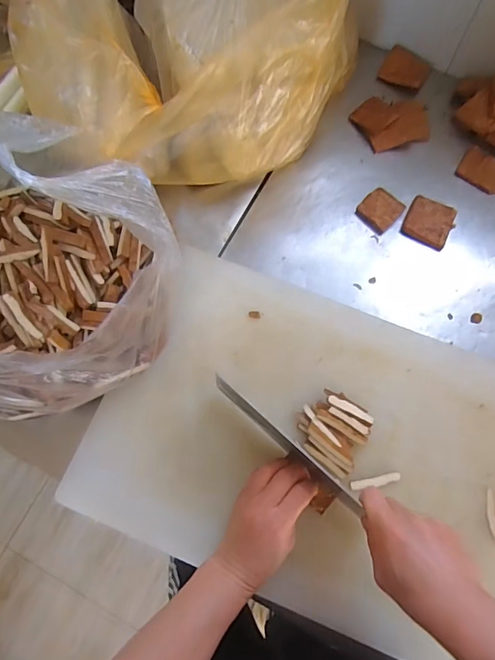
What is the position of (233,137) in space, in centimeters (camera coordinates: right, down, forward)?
(-1.8, -23.6, 54.4)

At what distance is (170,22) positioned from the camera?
49.2 centimetres

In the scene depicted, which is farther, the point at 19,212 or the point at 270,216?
the point at 270,216

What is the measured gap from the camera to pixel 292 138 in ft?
1.91

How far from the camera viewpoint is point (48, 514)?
1213 millimetres

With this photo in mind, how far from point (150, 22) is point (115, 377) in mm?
405

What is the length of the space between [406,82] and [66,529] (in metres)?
1.29

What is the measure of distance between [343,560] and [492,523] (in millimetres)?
172

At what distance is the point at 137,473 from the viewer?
51.3 cm

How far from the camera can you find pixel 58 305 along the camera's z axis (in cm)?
47.1

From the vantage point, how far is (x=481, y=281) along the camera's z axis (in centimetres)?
59.2

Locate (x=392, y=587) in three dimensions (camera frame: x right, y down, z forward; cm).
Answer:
(12.1, 21.5, 37.0)

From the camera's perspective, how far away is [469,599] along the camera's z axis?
1.118 feet

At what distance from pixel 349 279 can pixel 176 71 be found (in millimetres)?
327

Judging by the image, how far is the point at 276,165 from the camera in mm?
610

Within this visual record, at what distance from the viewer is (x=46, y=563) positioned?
118.3 centimetres

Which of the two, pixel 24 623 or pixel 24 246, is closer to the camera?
pixel 24 246

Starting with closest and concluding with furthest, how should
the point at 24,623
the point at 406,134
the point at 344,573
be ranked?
1. the point at 344,573
2. the point at 406,134
3. the point at 24,623

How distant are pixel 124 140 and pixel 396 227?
370 millimetres

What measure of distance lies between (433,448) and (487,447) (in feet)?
0.21

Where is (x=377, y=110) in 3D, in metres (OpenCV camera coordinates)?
(0.192, -0.323, 0.652)

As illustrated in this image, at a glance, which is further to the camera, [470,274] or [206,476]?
[470,274]

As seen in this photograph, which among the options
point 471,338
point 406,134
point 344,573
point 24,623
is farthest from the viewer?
point 24,623
